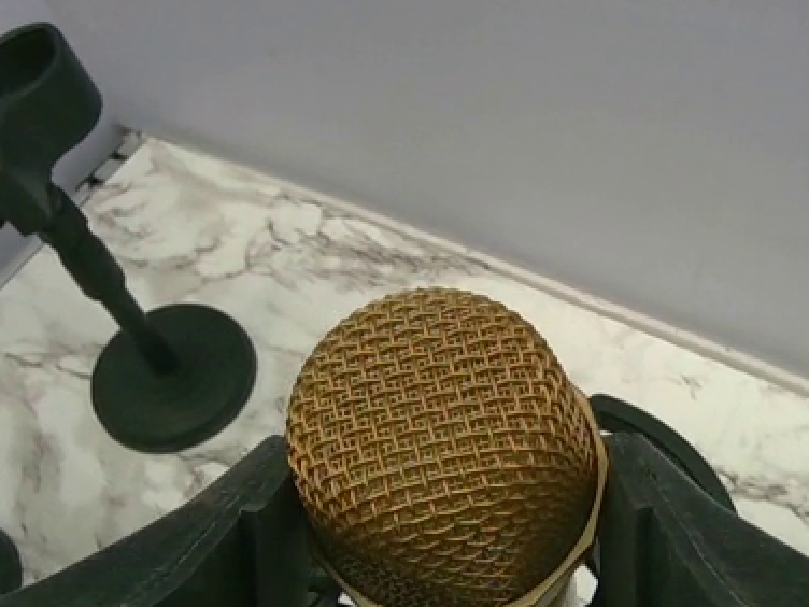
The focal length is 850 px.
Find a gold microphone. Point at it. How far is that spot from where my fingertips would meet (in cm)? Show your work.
Where the fingertips would meet: pixel (459, 454), depth: about 14.9 cm
Gold microphone: pixel (448, 457), depth: about 12.1 cm
Forward = object depth - fingertip depth = 12.1 - 14.9 = -2.8 cm
Right of the fingertips: about 0.0 cm
Down from the fingertips: about -0.3 cm
Total distance = sqrt(forward^2 + right^2 + down^2) = sqrt((-2.8)^2 + 0.0^2 + (-0.3)^2) = 2.8 cm
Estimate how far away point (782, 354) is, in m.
0.543
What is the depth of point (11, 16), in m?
0.610
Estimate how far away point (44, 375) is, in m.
0.581
